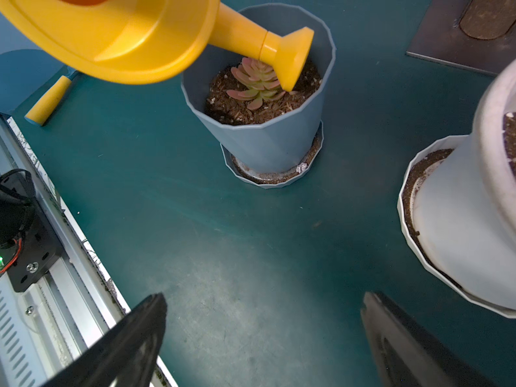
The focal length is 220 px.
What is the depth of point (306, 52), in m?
0.152
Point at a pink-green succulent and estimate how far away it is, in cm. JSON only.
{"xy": [258, 84], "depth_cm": 22.3}
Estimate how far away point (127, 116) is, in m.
0.384
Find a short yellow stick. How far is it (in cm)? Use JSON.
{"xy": [47, 99], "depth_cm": 41.8}
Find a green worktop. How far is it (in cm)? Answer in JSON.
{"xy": [251, 236], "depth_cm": 27.0}
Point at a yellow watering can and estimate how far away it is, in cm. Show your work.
Location: (124, 36)
Endpoints: (25, 36), (309, 47)
Size in the image = sqrt((309 - 25)**2 + (47 - 36)**2) = 284 px
Real size ~ 14.9 cm
Depth = focal length * real size / size in the image = 220 * 14.9 / 284 = 11.5 cm
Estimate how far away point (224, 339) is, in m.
0.236
